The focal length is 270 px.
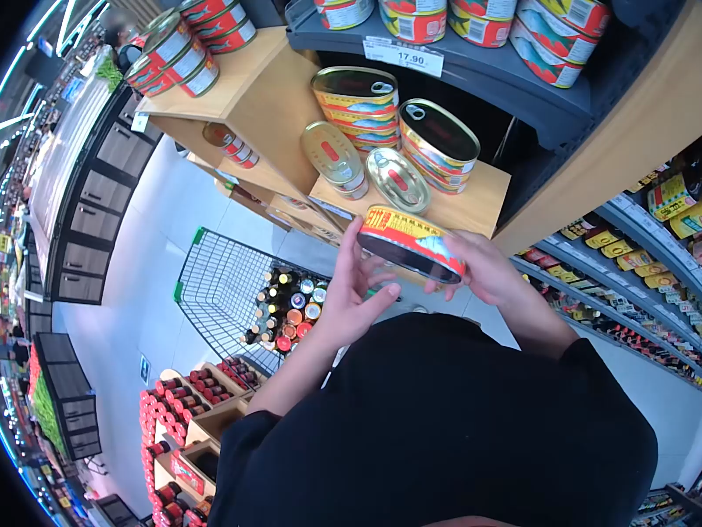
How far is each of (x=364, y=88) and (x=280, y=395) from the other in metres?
0.469

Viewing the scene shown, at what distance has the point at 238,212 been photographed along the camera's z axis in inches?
79.31

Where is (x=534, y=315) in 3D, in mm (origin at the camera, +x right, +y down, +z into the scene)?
(238, 70, 290)

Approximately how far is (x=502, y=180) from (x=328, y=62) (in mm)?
401

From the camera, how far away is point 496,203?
0.440 metres

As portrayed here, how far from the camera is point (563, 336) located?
0.946ft

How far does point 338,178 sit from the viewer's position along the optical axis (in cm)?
43.1

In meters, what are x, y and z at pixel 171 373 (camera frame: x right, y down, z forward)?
(-0.952, 0.568, 1.101)

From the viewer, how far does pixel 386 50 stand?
0.808 ft

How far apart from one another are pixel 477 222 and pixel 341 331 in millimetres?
314

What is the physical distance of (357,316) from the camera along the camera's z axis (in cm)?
30.2

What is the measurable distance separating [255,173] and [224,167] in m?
0.131

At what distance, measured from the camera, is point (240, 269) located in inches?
50.90

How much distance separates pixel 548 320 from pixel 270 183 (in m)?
0.674

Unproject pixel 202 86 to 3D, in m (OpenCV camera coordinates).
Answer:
(-0.230, -0.258, 0.294)

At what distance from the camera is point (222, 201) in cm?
215.8

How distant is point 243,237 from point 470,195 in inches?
69.48

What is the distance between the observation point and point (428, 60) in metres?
0.234
